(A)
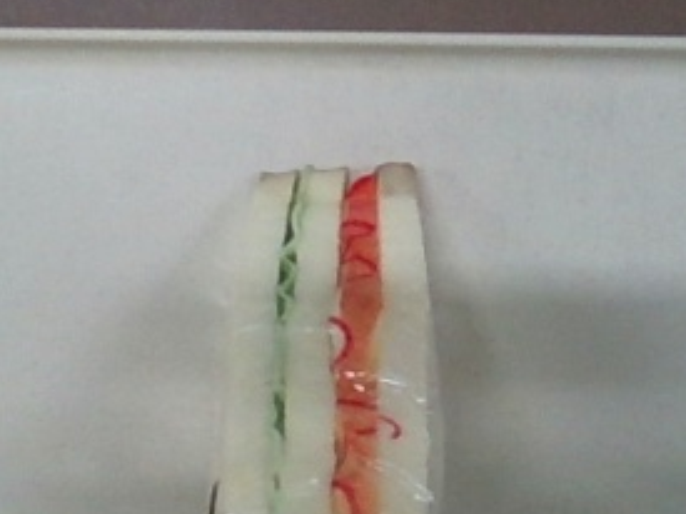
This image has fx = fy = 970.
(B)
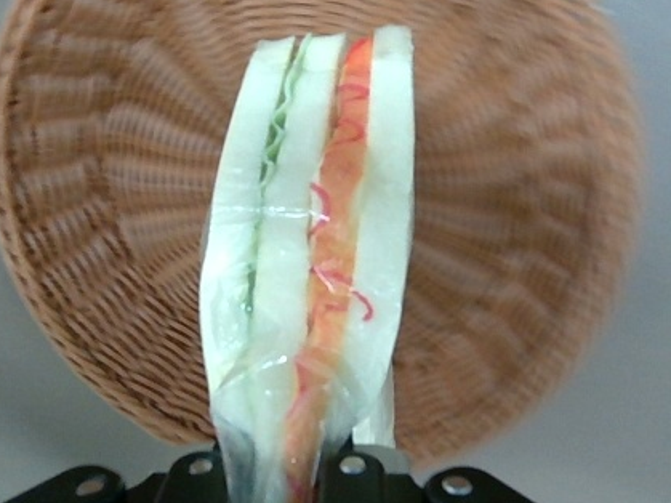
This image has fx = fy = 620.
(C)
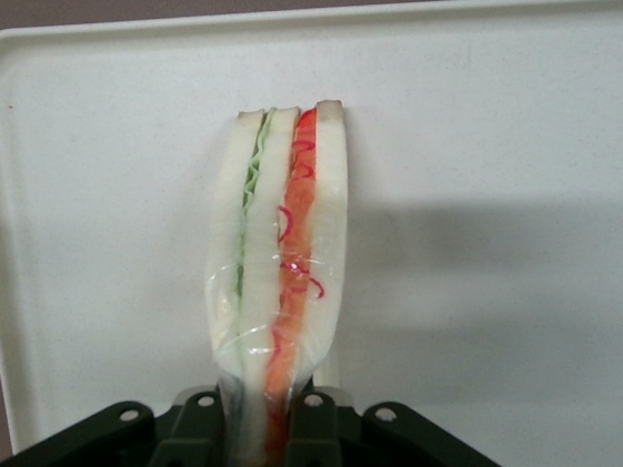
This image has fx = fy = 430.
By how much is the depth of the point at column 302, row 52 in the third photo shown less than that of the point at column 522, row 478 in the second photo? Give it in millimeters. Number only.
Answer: 178
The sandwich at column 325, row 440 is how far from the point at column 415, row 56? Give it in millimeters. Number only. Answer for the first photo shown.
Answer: 117
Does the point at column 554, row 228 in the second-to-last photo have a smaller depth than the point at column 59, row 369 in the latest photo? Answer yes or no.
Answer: No
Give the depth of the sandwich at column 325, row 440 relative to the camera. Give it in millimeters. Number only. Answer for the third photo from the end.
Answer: 238
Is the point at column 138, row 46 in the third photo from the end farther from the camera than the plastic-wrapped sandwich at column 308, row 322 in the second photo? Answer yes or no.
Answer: Yes
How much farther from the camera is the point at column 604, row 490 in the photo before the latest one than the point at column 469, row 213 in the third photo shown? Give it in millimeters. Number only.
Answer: 167
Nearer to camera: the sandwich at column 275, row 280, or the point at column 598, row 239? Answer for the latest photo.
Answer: sandwich at column 275, row 280
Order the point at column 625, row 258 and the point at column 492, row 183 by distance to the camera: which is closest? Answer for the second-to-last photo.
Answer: point at column 625, row 258
